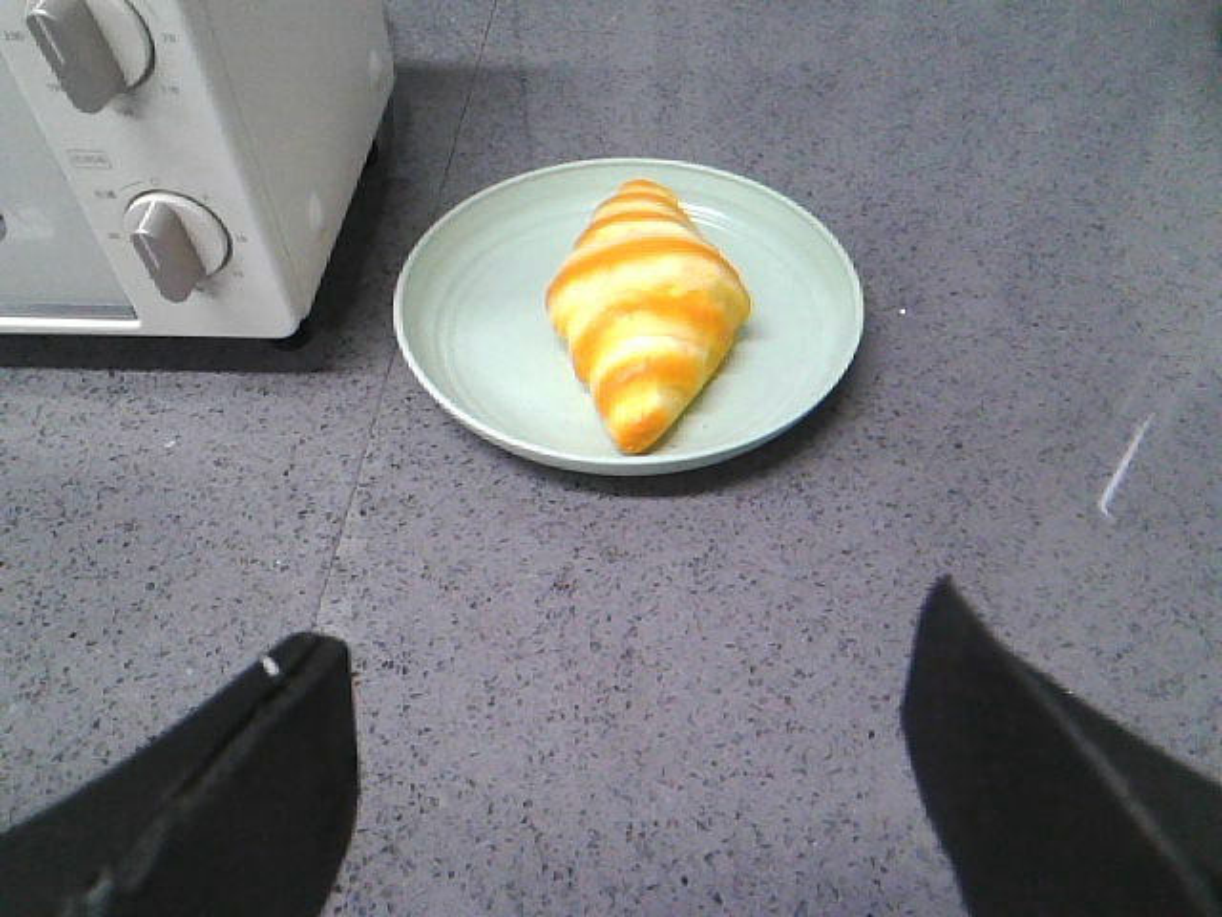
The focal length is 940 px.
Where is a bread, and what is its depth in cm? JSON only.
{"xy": [646, 304], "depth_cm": 36.6}
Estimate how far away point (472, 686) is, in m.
0.31
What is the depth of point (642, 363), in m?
0.36
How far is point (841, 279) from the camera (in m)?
0.41
